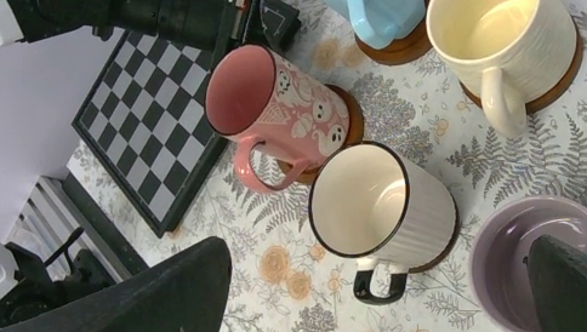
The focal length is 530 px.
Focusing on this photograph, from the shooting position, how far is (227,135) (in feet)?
1.525

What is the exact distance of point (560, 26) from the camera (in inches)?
14.61

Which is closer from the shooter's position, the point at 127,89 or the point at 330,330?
the point at 330,330

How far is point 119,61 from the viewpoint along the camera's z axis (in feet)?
2.724

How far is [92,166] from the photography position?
840 millimetres

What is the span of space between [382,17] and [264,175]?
0.229 m

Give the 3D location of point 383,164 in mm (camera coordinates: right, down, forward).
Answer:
(72, -1, 409)

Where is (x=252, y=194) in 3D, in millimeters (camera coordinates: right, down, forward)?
(-43, 33, 609)

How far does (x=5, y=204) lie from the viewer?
920 mm

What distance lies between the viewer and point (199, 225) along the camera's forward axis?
2.137ft

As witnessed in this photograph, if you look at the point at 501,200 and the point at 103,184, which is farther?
the point at 103,184

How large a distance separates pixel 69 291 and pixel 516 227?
0.546 metres

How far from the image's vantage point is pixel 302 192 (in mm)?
562

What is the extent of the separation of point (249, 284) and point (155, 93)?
31.1 centimetres

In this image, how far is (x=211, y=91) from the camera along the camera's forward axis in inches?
19.62

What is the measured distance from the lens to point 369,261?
0.381 metres

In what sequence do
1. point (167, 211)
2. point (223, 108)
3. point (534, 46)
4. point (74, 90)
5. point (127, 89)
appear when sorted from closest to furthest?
point (534, 46), point (223, 108), point (167, 211), point (127, 89), point (74, 90)

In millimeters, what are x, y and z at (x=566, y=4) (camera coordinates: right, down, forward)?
(237, -142, 426)

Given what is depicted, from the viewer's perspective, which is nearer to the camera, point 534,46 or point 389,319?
point 534,46

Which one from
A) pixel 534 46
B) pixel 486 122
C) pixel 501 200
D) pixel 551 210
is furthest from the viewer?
pixel 486 122

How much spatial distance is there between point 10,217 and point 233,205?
1.636ft

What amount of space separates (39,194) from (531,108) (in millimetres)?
787

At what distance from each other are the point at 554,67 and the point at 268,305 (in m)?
0.359
